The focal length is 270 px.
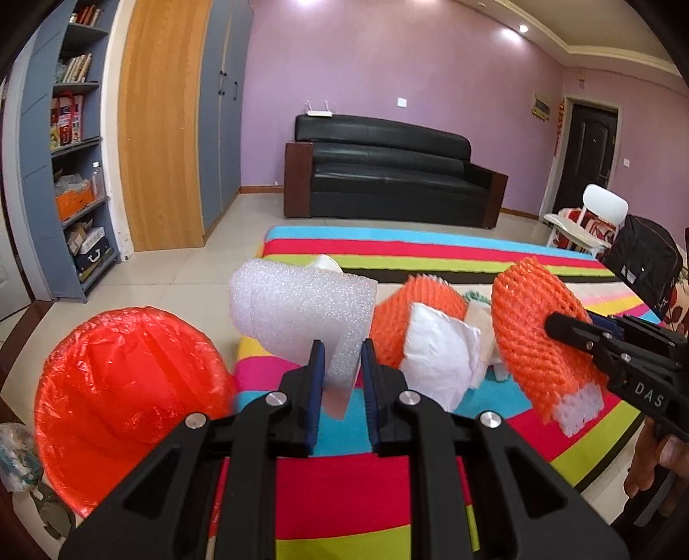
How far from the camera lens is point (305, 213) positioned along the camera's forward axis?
1.777 m

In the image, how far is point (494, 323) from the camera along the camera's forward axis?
0.169m

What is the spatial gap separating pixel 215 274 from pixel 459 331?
45.56 inches

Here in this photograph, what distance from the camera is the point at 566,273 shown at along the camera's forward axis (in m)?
0.517

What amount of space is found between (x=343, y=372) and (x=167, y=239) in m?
1.560

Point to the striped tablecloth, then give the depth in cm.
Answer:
(345, 487), 14.9 cm

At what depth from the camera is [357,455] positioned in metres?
0.172

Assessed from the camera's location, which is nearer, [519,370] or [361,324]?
[361,324]

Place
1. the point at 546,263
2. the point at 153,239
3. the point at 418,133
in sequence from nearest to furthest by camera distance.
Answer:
the point at 546,263 → the point at 153,239 → the point at 418,133

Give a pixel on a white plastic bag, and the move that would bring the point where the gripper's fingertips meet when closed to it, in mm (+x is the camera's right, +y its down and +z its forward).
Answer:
(435,362), offset (71, 26, 59)

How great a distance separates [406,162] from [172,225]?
6.051ft

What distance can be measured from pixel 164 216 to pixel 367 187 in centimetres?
130.8

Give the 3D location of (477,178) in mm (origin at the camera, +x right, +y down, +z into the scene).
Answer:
(1199, -930, 2024)

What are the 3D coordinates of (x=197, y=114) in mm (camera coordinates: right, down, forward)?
(-715, -825, 958)

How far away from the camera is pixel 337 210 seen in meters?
1.804

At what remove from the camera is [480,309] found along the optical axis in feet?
0.823

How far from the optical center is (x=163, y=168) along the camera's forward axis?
3.463 ft

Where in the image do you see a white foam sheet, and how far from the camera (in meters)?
(302,319), 0.120 meters

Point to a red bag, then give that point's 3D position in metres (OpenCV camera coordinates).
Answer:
(129, 401), at (-0.316, 0.175, 0.269)

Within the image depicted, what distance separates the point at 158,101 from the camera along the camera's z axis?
84.8cm

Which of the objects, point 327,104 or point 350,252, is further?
point 327,104
